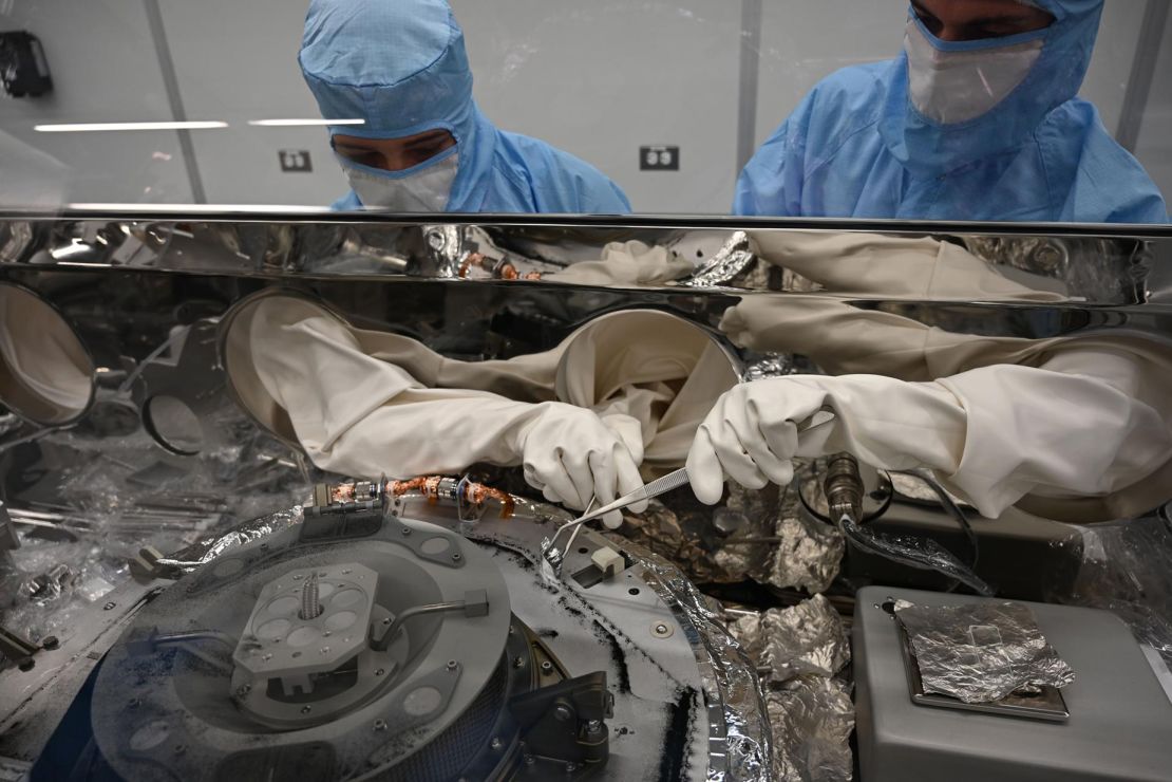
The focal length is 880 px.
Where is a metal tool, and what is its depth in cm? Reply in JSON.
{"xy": [639, 495], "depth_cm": 98.0}
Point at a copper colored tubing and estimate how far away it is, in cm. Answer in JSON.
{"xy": [469, 492], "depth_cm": 107.8}
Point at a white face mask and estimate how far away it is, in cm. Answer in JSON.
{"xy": [963, 76], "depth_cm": 97.0}
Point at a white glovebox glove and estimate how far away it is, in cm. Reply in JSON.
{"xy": [430, 422], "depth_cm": 111.2}
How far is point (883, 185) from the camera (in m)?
1.082
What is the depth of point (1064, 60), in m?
0.959
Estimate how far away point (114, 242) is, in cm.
117.6
